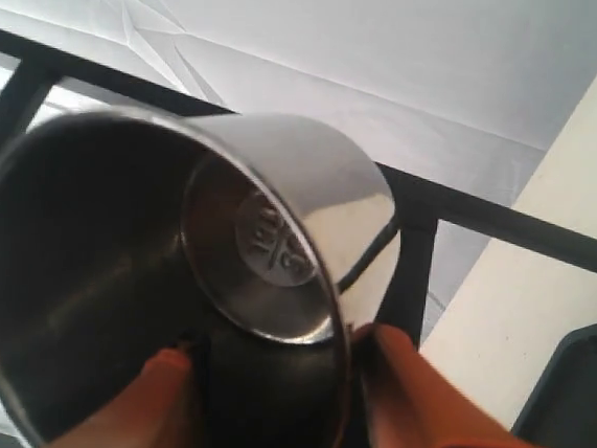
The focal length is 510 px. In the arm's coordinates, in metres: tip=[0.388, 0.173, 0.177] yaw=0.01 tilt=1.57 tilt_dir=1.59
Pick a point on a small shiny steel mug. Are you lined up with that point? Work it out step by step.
Small shiny steel mug: at (160, 284)
Where the gripper would land if lowered vertically: right of the image
Error right in the image ≈ -0.013 m
Error up in the image ≈ 0.041 m
Image right, in the arm's axes = (cos(yaw), sin(yaw)) = (cos(0.01), sin(0.01)) = (1.000, 0.010)
Image up, in the arm's axes = (-sin(yaw), cos(yaw)) = (-0.010, 1.000)
Move = error right × image right + error up × image up = -0.013 × (1.000, 0.010) + 0.041 × (-0.010, 1.000) = (-0.013, 0.041) m
Goal = tip + move = (0.388, 0.173) + (-0.013, 0.041) = (0.375, 0.214) m
Distance to move = √((-0.013)² + 0.041²) = 0.043 m
Lined up (within 0.02 m)? 0.043 ≥ 0.02, so no
